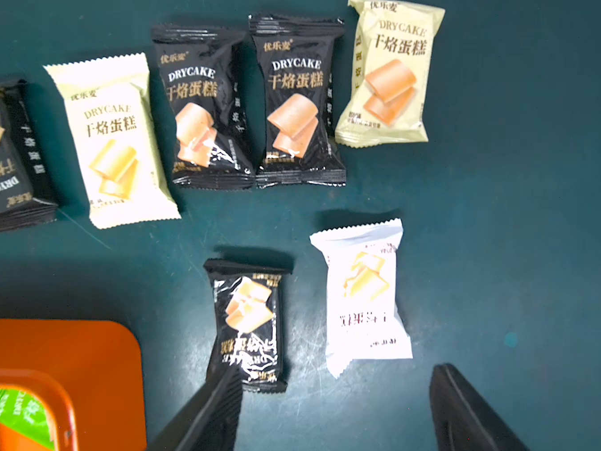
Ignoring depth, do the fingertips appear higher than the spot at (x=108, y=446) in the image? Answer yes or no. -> Yes.
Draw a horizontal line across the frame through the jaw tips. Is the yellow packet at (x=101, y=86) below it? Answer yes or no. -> No.
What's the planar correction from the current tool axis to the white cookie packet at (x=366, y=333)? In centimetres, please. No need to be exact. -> It's 3 cm to the right and 6 cm down.
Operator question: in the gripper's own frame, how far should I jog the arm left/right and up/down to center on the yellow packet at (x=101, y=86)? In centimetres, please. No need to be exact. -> The alignment correction needed for the yellow packet at (x=101, y=86) in the tool frame is 13 cm to the left and 7 cm up.
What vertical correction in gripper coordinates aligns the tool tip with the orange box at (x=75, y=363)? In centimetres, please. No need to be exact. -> The up/down move of the end effector in its own frame that lines it up with the orange box at (x=75, y=363) is 5 cm down.
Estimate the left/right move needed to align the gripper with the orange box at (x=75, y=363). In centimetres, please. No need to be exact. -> It comes to 14 cm to the left.
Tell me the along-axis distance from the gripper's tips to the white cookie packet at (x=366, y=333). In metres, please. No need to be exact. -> About 0.08 m, forward only.
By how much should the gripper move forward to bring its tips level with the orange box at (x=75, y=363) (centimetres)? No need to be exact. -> 5 cm from the fingertips.
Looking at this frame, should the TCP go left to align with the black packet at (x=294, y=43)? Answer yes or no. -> yes
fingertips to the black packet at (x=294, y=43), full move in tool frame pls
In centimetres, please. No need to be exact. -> Using the gripper's own axes, the move from the fingertips to the black packet at (x=294, y=43) is 2 cm to the left, 9 cm up and 13 cm forward.
